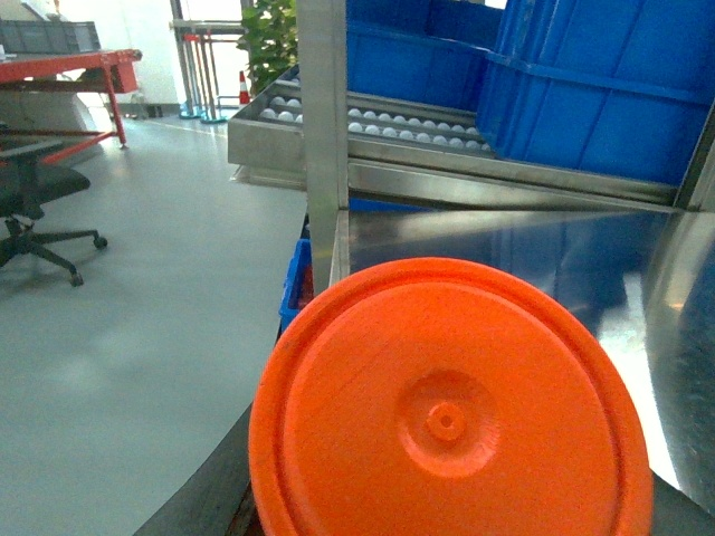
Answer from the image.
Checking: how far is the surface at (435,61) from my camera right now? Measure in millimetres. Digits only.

1134

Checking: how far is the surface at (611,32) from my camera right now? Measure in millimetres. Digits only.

690

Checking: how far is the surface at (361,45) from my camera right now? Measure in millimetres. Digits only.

1102

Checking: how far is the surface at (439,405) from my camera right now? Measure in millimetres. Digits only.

65

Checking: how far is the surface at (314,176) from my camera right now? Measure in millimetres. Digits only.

696

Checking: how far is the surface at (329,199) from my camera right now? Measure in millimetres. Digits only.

716

